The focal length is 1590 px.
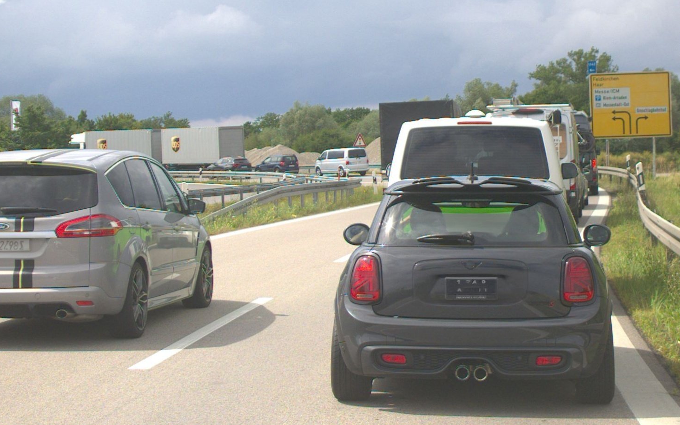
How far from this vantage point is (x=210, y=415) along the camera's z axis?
31.1 feet

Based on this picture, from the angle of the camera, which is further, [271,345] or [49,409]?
[271,345]

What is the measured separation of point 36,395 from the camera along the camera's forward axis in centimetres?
1033

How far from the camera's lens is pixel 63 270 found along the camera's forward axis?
12.3 m

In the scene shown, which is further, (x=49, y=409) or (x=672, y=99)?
(x=672, y=99)

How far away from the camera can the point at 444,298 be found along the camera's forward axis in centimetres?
940

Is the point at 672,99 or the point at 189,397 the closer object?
the point at 189,397

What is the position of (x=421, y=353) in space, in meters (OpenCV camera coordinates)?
(0.48, 0.82, 9.36)

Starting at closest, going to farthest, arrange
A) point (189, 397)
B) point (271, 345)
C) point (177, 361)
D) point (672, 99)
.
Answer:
1. point (189, 397)
2. point (177, 361)
3. point (271, 345)
4. point (672, 99)

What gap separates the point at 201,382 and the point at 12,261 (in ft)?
7.13

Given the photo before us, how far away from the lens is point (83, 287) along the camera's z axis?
12.3 meters

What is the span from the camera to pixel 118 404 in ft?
33.3

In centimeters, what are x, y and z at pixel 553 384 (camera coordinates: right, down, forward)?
(125, 100, 935)

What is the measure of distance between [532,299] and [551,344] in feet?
0.94

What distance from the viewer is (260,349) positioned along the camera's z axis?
42.2 ft

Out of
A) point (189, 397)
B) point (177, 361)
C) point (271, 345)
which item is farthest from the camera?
point (271, 345)

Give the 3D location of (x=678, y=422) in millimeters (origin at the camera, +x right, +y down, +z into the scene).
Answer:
(1985, 1223, 9401)

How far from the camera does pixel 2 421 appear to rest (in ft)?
30.8

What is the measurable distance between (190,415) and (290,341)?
12.5 ft

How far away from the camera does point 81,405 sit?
9.98m

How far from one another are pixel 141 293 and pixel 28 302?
142cm

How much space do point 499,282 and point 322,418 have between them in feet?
4.34

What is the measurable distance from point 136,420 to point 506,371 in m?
2.18
